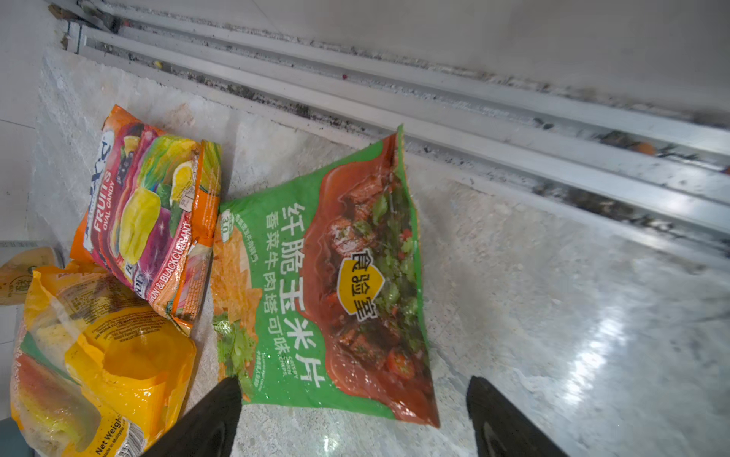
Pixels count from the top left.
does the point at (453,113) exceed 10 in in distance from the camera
No.
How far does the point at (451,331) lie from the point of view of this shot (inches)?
5.1 in or so.
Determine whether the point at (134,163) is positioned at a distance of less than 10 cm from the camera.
No.
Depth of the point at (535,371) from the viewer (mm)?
The camera is 116 mm from the point at (535,371).
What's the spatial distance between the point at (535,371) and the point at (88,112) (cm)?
Somewhere around 42.8 cm.
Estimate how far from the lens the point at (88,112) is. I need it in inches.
That's 10.4 in.
